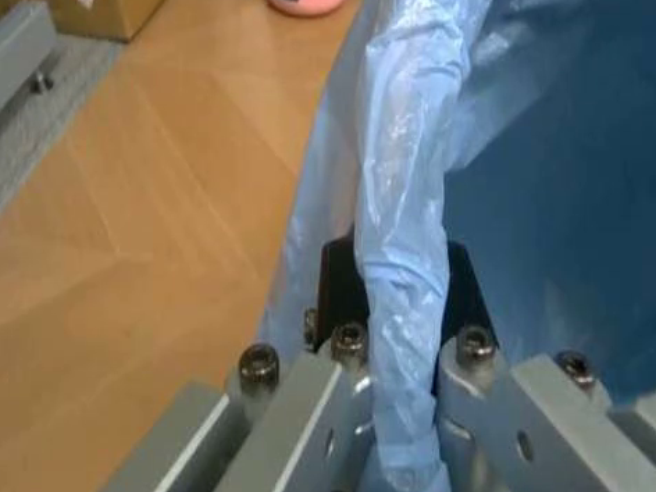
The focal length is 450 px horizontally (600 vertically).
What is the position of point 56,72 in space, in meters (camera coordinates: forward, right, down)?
(0.842, -0.502, -0.241)

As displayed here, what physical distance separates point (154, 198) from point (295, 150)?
226 mm

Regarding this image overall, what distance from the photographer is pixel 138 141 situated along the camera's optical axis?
2.463ft

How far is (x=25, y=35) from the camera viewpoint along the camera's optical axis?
758mm

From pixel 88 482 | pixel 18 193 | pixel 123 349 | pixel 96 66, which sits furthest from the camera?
pixel 96 66

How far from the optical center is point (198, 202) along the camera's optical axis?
67.8 cm

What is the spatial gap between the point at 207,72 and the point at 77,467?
0.58 metres

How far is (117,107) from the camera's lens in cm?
79.6

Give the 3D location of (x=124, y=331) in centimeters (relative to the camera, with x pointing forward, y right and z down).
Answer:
(55.4, -24.5, 7.7)

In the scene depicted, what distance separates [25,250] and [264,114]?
1.285 ft

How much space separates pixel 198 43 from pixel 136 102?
18.3 centimetres

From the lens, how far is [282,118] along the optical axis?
799 mm

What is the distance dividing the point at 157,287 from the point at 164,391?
0.388 ft

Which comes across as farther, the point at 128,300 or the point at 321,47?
the point at 321,47

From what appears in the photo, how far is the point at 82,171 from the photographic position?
70.4 cm

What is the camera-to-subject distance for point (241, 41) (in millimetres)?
943

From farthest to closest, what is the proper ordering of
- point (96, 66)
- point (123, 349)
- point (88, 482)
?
point (96, 66)
point (123, 349)
point (88, 482)

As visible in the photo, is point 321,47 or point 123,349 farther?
point 321,47

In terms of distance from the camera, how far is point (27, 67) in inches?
30.12

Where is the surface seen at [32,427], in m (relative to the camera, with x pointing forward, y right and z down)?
(0.488, -0.311, 0.143)

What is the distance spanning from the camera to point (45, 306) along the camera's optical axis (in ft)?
1.87

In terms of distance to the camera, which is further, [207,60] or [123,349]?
[207,60]

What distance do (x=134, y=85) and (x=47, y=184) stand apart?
0.22 meters
